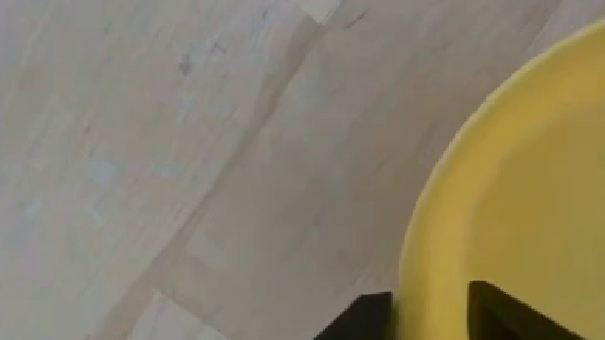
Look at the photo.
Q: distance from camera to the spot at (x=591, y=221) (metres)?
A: 0.125 m.
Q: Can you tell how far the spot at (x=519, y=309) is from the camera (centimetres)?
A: Roughly 8.3 cm from the viewpoint.
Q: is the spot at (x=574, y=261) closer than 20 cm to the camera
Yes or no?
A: yes
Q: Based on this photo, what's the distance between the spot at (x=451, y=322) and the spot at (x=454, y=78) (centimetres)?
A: Straight line: 6.6 cm.
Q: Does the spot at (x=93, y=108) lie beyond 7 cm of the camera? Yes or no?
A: yes
